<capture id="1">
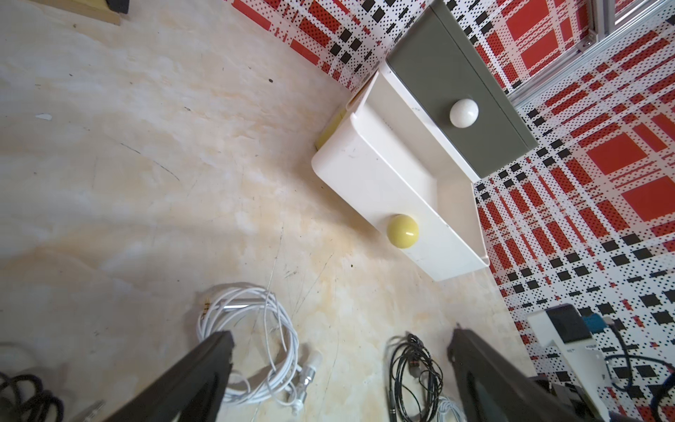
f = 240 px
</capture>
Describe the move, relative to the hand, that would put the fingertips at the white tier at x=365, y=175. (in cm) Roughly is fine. right by 2 centimeters; up by 2 centimeters; forward by 13 centimeters
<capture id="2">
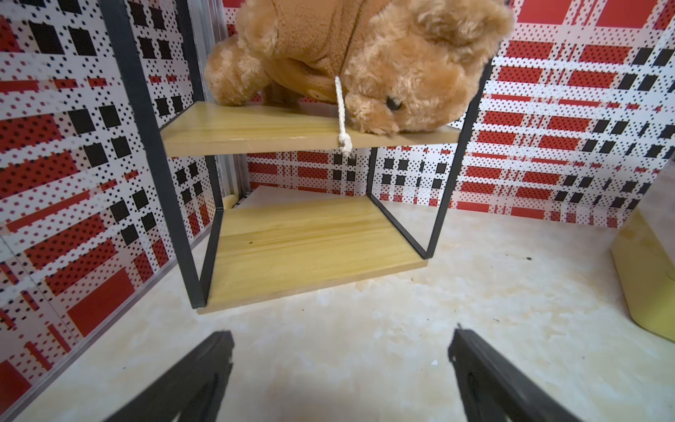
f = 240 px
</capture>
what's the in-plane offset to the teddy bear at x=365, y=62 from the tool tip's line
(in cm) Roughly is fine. right by 2 centimeters; up by 10 centimeters
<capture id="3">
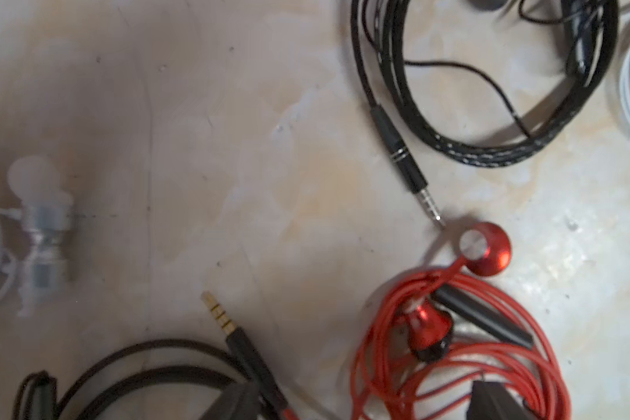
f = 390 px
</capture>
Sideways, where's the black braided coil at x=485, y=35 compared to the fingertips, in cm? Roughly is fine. right by 4 centimeters
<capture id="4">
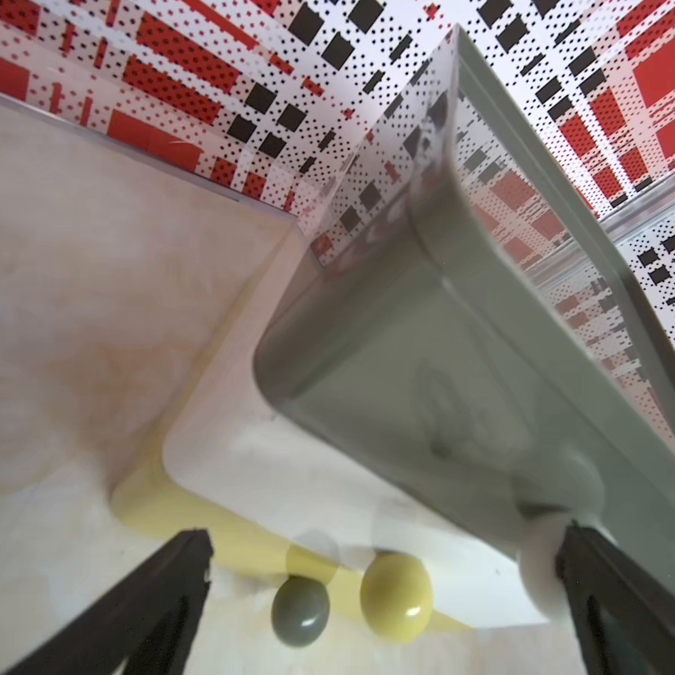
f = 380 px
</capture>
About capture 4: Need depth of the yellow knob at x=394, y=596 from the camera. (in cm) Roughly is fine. 14 centimeters
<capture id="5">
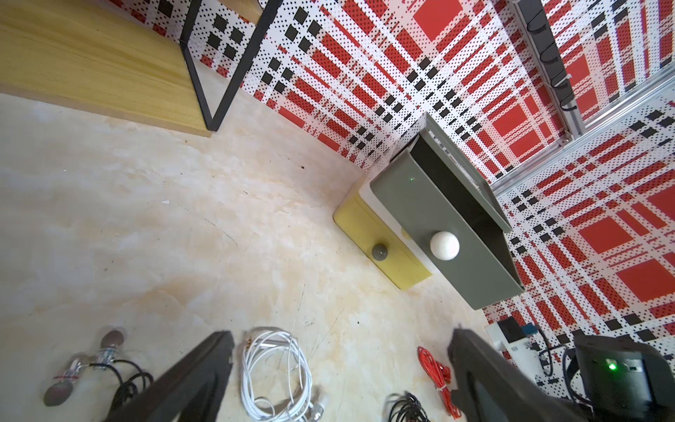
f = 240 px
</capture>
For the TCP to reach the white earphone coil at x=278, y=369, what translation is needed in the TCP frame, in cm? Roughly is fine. left by 7 centimeters; down by 16 centimeters; forward by 9 centimeters
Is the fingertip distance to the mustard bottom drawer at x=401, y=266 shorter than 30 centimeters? no
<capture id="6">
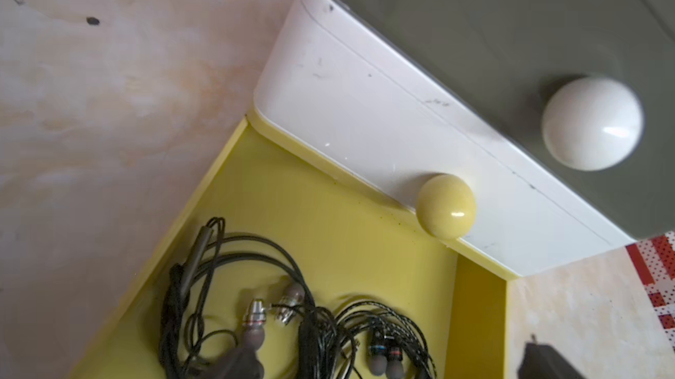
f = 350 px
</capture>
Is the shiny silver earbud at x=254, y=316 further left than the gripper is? yes
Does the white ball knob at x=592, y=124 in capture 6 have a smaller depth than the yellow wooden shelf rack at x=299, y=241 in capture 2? yes
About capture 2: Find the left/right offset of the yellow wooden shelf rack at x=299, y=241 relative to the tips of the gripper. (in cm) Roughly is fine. left by 6 centimeters
